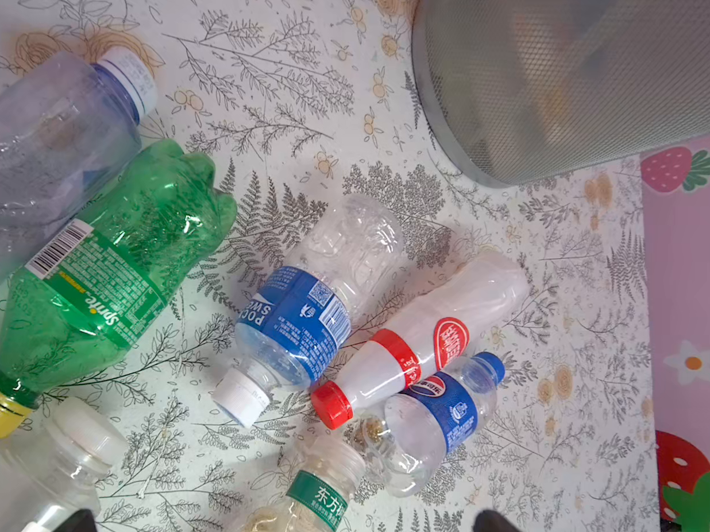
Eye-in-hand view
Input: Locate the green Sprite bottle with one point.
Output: <111, 271>
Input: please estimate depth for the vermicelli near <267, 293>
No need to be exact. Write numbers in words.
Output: Can't see any vermicelli.
